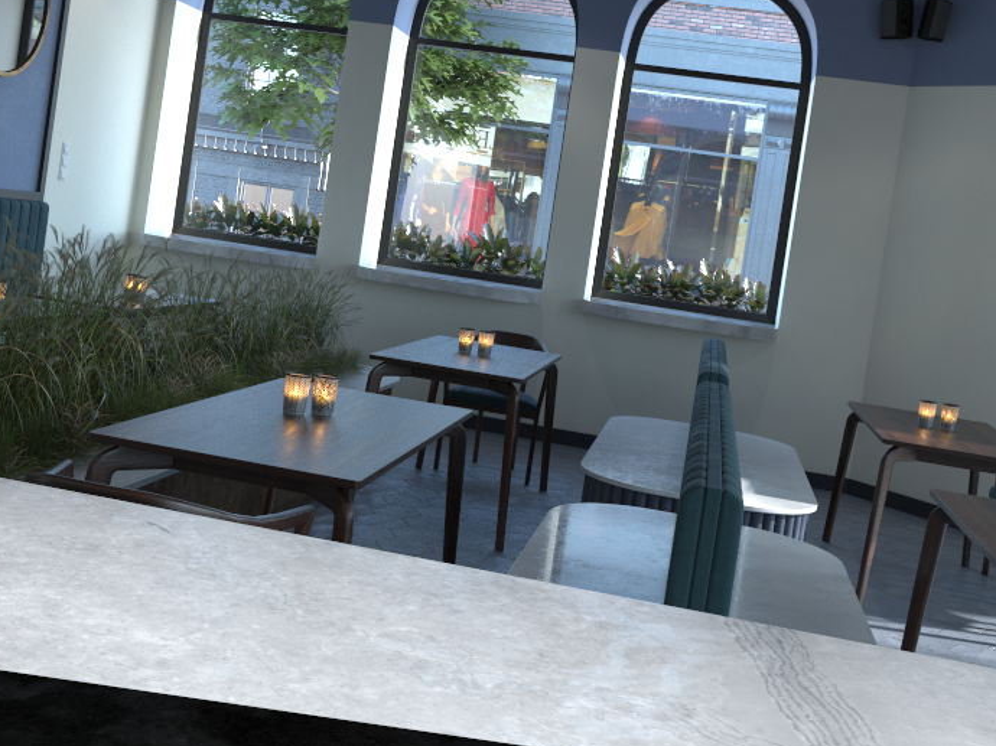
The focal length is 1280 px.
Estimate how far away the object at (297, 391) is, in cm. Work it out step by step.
Opposite edges: (298, 372), (295, 417)
Physical span ~ 13.4 cm
Span in the image = sqrt((298 - 295)**2 + (417 - 372)**2) = 45 px
Distance = focal length * physical span / span in the image = 1280 * 13.4 / 45 = 381.2 cm
